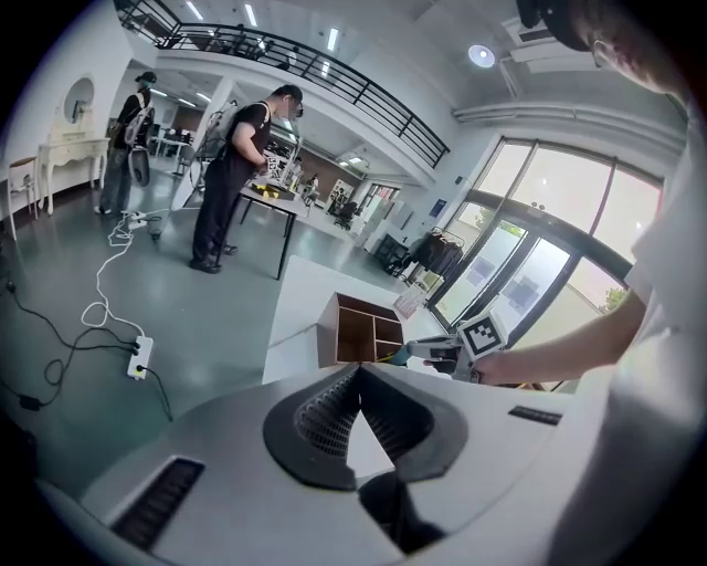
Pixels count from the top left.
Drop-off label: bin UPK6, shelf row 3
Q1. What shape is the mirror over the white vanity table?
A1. The mirror is oval.

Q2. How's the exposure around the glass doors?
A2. Bright, nearly blown out.

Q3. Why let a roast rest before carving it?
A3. Resting lets the juices settle so less runs out when you slice it.

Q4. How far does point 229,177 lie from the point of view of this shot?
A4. 33.2 inches

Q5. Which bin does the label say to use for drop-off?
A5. The label says to use bin UPK6.

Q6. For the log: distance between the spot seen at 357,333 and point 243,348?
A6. 38.7 inches

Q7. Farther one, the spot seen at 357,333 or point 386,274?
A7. point 386,274

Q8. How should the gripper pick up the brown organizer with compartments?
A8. Grip one of its upright walls gently and keep it level so anything inside doesn't spill.

